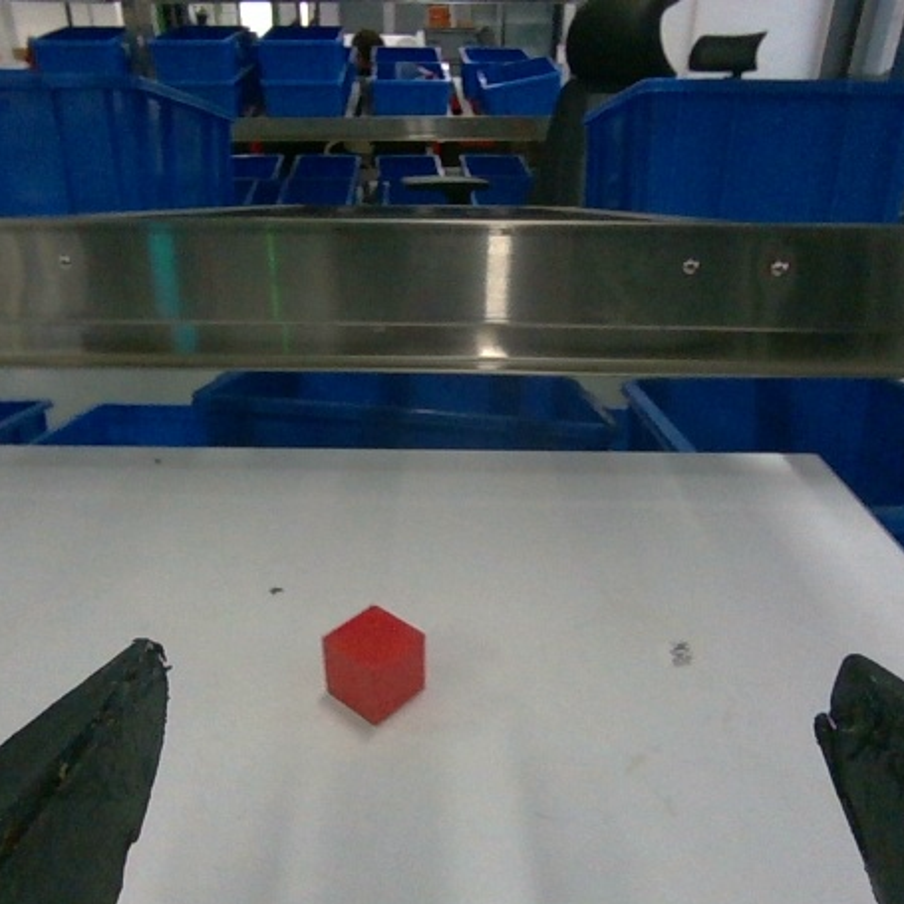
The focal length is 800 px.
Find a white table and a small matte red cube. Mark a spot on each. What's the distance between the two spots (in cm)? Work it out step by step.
White table: at (606, 575), depth ~ 47.4 cm
Small matte red cube: at (372, 662), depth ~ 35.8 cm
Offset across the image ~ 13.4 cm
Depth offset = 47.4 - 35.8 = 11.6 cm
Total distance = sqrt(offset across the image**2 + depth offset**2) = sqrt(13.4**2 + 11.6**2) = 17.7 cm
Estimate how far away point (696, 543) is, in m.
0.504
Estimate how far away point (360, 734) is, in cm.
36.4
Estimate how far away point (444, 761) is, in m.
0.351
